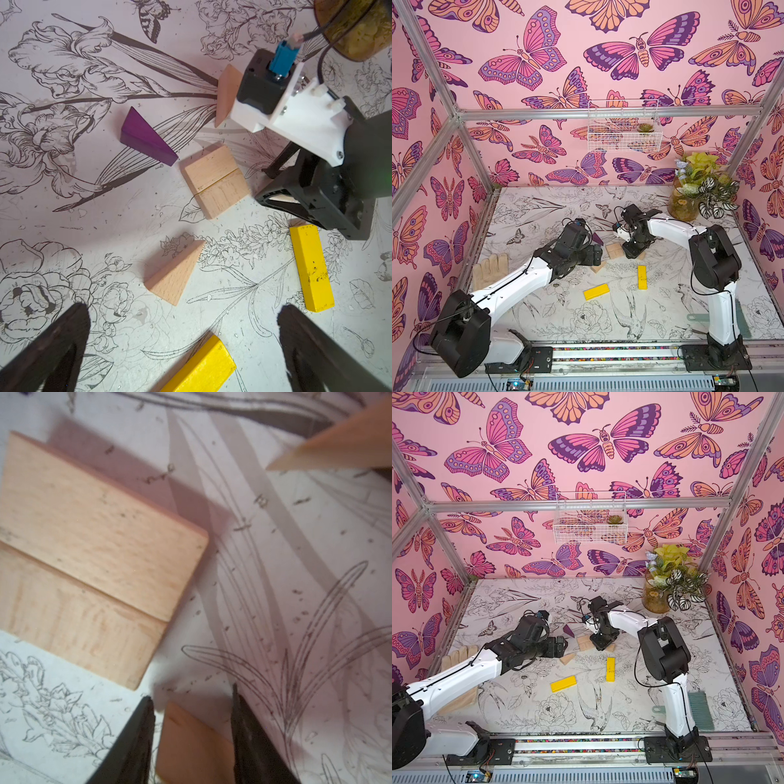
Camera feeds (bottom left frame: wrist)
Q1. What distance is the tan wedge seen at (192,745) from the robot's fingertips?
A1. 1.2 cm

